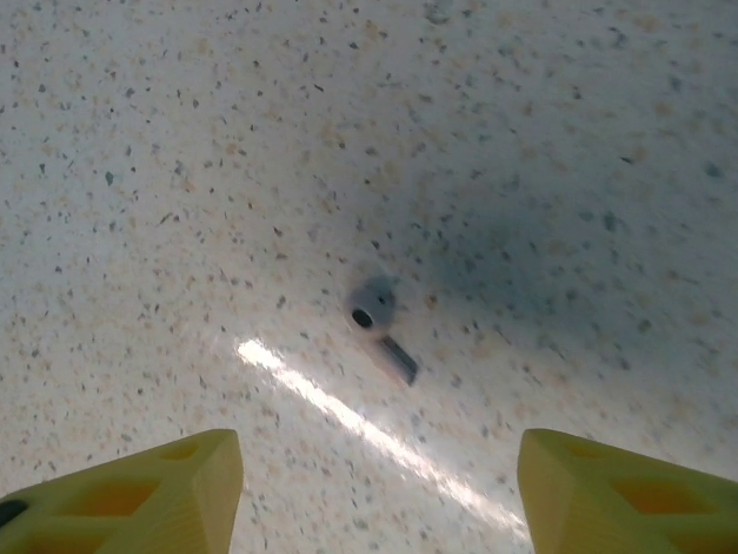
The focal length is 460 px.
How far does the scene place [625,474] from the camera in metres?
0.069

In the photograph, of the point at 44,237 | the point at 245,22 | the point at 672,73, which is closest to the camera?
the point at 672,73

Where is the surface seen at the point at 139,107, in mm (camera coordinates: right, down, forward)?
(-74, -55, 149)

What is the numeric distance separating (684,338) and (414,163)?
8.6 centimetres

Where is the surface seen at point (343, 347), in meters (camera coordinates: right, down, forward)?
(-0.008, 0.022, 0.142)

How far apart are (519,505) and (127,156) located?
0.165 m

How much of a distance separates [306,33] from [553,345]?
0.371 feet

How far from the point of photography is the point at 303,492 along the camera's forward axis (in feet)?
0.498

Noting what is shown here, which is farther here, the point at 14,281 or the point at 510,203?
the point at 14,281

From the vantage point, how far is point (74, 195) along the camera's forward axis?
159 millimetres

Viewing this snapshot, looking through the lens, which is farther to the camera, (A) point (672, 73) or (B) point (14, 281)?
(B) point (14, 281)

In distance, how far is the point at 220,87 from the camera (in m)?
0.141

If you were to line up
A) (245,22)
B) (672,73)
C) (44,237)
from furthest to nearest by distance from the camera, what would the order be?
1. (44,237)
2. (245,22)
3. (672,73)

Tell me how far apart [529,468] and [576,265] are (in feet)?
0.195

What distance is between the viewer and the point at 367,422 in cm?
14.3

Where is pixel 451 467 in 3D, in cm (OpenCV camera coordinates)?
(2.5, 5.8, 13.9)

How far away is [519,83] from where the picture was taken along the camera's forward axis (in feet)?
0.397

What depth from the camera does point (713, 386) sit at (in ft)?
0.390

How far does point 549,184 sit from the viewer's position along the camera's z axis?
0.123m

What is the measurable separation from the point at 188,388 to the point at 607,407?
13.2 cm

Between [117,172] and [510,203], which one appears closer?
[510,203]

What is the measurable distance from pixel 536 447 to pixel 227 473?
0.188ft

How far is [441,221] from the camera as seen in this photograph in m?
0.130
